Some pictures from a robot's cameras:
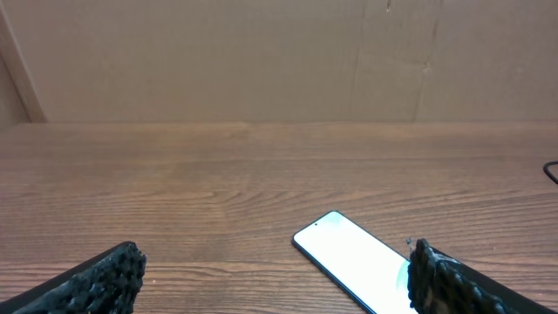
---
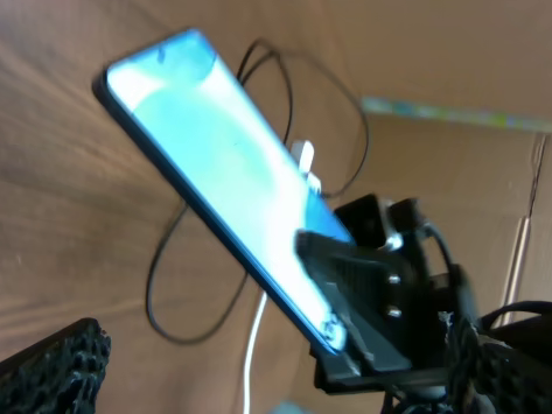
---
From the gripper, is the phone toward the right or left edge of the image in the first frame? right
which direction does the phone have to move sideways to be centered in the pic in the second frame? right
